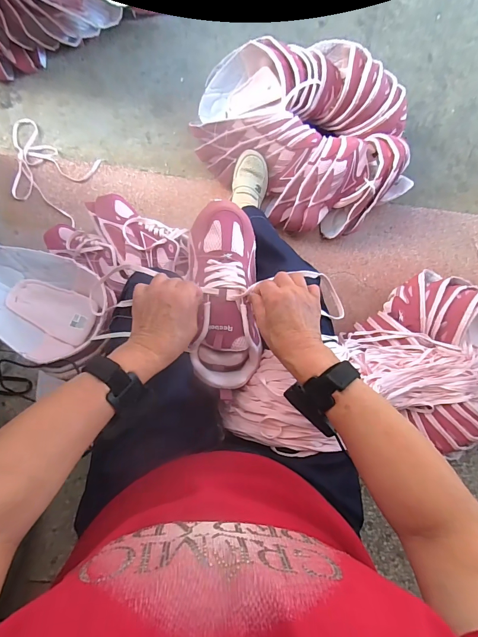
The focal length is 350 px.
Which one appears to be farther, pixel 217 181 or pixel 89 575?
pixel 217 181

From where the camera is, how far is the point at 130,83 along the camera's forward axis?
1.022 meters

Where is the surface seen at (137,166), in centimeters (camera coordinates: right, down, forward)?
(-27.2, -40.5, 94.0)

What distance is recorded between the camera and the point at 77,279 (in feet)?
1.929

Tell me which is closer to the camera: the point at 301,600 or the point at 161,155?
the point at 301,600

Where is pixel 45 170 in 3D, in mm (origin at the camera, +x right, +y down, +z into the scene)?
(-500, -382, 909)

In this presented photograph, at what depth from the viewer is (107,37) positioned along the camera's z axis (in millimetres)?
1041

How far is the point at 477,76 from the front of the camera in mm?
1185

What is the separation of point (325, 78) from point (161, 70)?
1.615 feet

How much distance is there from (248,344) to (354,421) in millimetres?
169

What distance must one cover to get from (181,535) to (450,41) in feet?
5.419

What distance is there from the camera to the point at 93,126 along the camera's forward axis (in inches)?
38.70

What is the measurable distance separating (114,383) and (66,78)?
1.094 meters

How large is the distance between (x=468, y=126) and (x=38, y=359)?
136.4 centimetres

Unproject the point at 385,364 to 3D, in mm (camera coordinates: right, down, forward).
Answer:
(301, 94, 723)

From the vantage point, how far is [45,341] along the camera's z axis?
0.551 meters

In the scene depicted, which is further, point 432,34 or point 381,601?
point 432,34

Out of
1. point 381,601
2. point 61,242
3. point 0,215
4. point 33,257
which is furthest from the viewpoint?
point 0,215

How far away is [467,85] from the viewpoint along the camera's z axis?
1164 mm

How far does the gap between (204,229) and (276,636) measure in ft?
1.415

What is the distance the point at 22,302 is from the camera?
574 mm

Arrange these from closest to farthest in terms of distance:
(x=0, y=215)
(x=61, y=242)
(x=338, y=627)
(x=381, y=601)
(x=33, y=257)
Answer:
(x=338, y=627) → (x=381, y=601) → (x=33, y=257) → (x=61, y=242) → (x=0, y=215)

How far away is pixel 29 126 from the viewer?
0.966m
